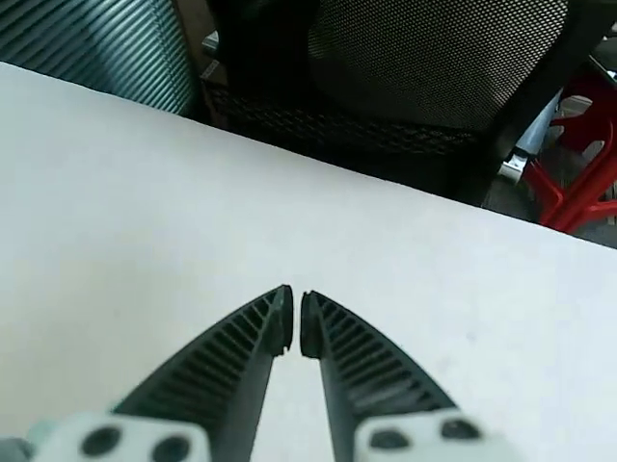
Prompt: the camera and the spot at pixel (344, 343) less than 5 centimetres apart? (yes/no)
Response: no

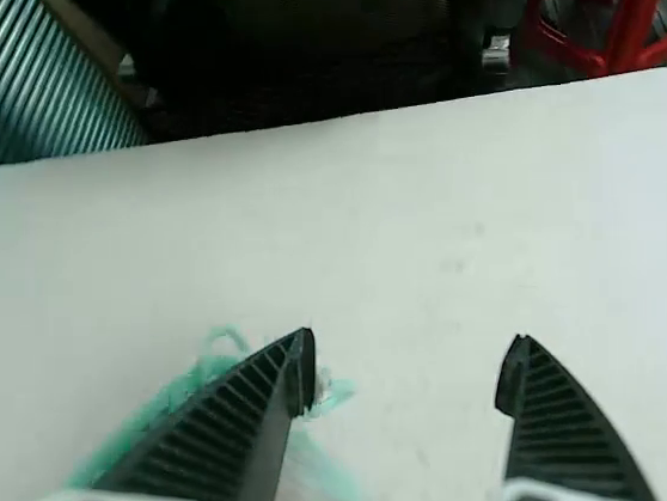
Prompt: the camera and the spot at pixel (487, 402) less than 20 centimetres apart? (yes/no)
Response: no

